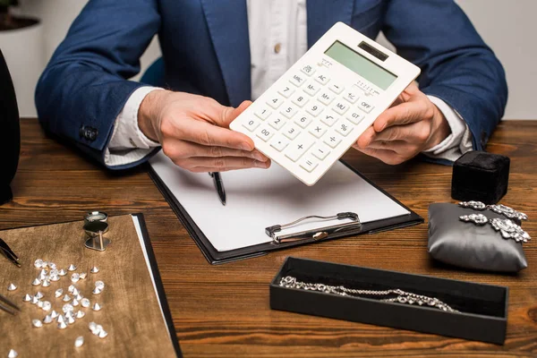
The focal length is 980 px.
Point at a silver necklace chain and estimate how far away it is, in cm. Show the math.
Location: (358, 294)
Endpoints: (279, 283), (458, 311)
Size in pixels = sqrt((458 - 279)^2 + (311 - 283)^2) = 181 px
Actual size ≈ 16.2 cm
Depth = focal length * actual size / size in pixels = 980 * 16.2 / 181 = 87.7 cm
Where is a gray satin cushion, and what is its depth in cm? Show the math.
Location: (471, 241)
Endpoints: (429, 222), (526, 266)
Size in pixels = sqrt((526 - 429)^2 + (266 - 222)^2) = 107 px
Actual size ≈ 10.0 cm
Depth = focal length * actual size / size in pixels = 980 * 10.0 / 107 = 91.6 cm
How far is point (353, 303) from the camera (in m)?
0.847
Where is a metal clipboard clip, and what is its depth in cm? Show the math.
Location: (315, 231)
Endpoints: (268, 235), (360, 222)
Size in pixels = sqrt((360 - 268)^2 + (235 - 222)^2) = 93 px
Actual size ≈ 9.4 cm
Depth = focal length * actual size / size in pixels = 980 * 9.4 / 93 = 99.1 cm
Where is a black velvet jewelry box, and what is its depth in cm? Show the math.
Location: (392, 314)
Endpoints: (270, 284), (507, 316)
Size in pixels = sqrt((507 - 270)^2 + (316 - 284)^2) = 239 px
Actual size ≈ 20.9 cm
Depth = focal length * actual size / size in pixels = 980 * 20.9 / 239 = 85.7 cm
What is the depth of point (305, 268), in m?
0.901
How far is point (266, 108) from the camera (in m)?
1.013
